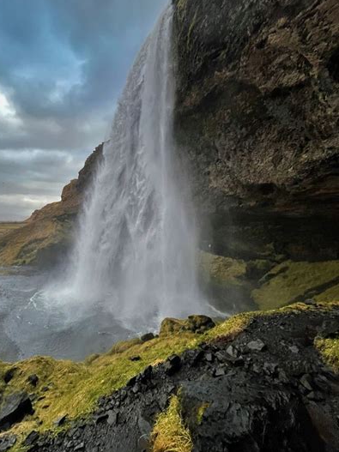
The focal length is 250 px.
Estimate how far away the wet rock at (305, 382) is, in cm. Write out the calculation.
Endpoints: (304, 374), (309, 391)
Real size ≈ 32.2 cm
Size in pixels = √((309 − 304)² + (391 − 374)²) = 18 px
Depth = focal length × real size ÷ size in pixels = 250 × 32.2 ÷ 18 = 447.2 cm
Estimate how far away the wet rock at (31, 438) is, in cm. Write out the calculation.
Endpoints: (38, 432), (24, 445)
Real size ≈ 36.6 cm
Size in pixels = √((38 − 24)² + (445 − 432)²) = 19 px
Depth = focal length × real size ÷ size in pixels = 250 × 36.6 ÷ 19 = 481.6 cm
